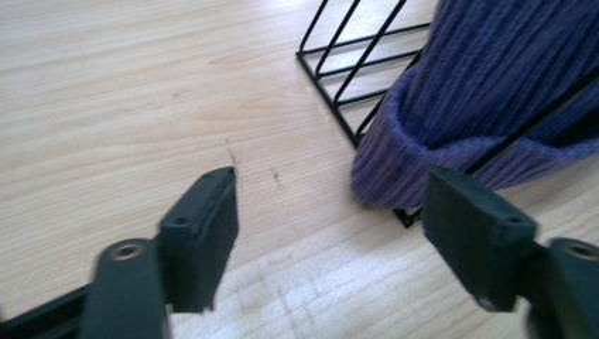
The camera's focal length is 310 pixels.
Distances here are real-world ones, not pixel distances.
[INFO] range pixel [547, 182] to pixel [379, 287]: 13 centimetres
[INFO] distance from camera to pixel [547, 182]: 19 centimetres
[INFO] depth at pixel [115, 81]: 22 centimetres
[INFO] larger camera distance pixel [379, 287] or pixel [164, 117]: Pixel [164, 117]
[INFO] pixel [554, 69] depth from viewpoint: 11 centimetres
